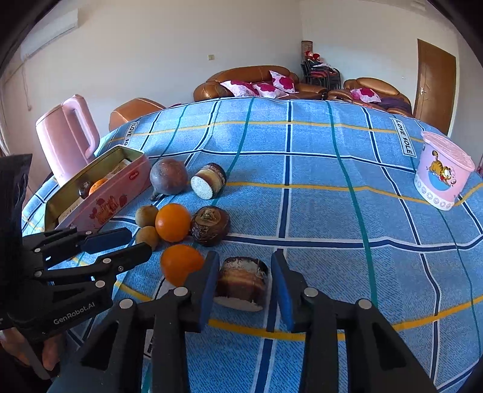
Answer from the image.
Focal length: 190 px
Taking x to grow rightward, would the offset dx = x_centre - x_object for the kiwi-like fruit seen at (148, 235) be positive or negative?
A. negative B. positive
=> B.
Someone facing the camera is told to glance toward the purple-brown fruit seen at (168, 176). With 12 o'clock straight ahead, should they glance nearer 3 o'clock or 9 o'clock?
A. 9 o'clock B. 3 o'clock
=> B.
